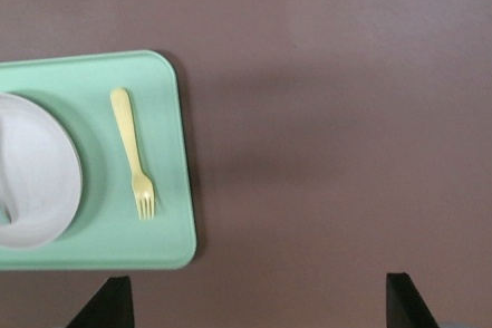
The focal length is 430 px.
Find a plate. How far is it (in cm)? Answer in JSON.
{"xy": [35, 177], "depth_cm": 53.9}
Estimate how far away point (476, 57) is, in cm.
45.0
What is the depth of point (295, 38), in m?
0.47
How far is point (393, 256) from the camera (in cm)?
50.0
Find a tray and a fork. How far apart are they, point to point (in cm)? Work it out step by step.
Tray: at (169, 222), depth ~ 52.8 cm
Fork: at (133, 151), depth ~ 51.4 cm
Difference across the image ~ 9.7 cm
Depth difference = 52.8 - 51.4 = 1.4 cm
Total distance = sqrt(difference across the image**2 + depth difference**2) = sqrt(9.7**2 + 1.4**2) = 9.8 cm
